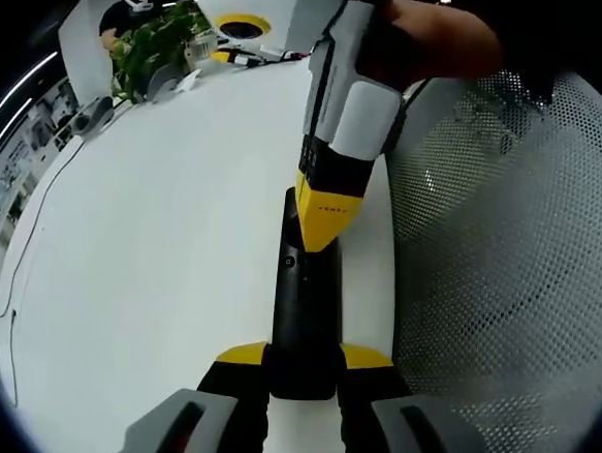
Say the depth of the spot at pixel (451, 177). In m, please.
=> 0.136 m.
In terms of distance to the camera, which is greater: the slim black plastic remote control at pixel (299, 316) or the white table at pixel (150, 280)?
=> The white table.
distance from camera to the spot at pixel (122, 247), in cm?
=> 16.2 cm.
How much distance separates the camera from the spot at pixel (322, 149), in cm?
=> 8.6 cm.
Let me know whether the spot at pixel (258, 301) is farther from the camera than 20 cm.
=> No.
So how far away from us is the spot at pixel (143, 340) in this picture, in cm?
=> 11.6 cm.
